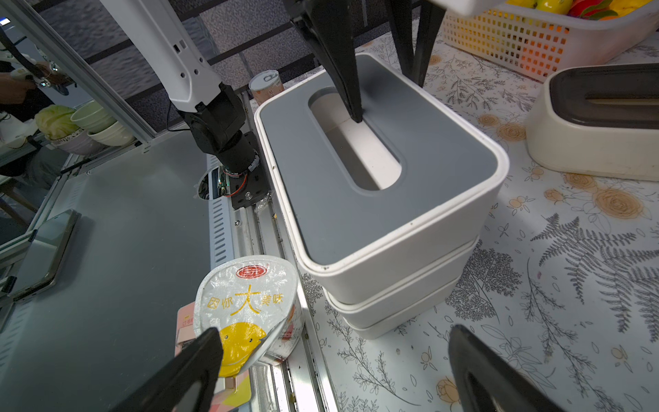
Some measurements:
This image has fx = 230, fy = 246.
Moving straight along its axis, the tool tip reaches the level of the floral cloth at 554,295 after 4 inches.
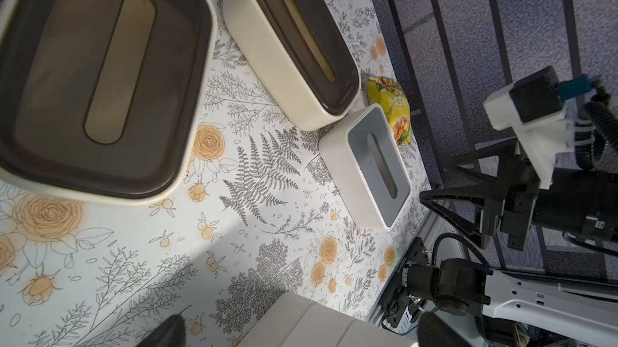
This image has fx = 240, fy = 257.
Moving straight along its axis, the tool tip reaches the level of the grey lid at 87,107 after 4 inches.
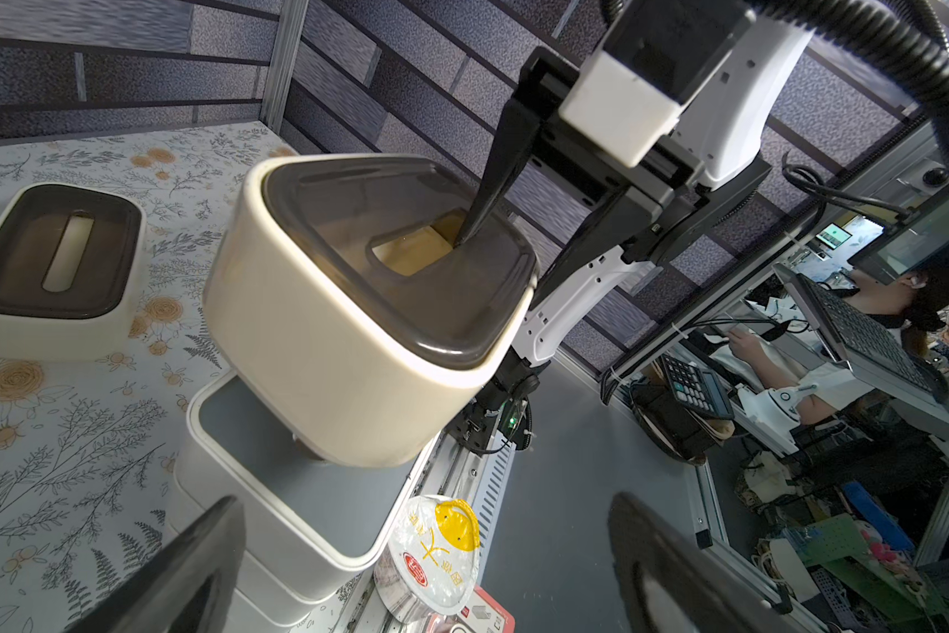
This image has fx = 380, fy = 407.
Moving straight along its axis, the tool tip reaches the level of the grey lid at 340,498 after 3 inches.
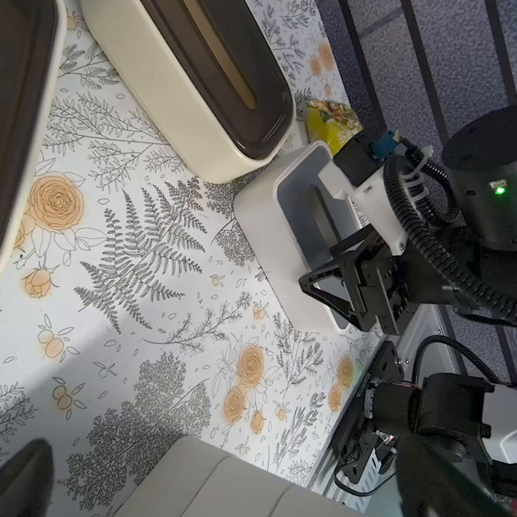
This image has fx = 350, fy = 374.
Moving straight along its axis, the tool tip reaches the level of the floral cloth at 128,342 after 6 inches.
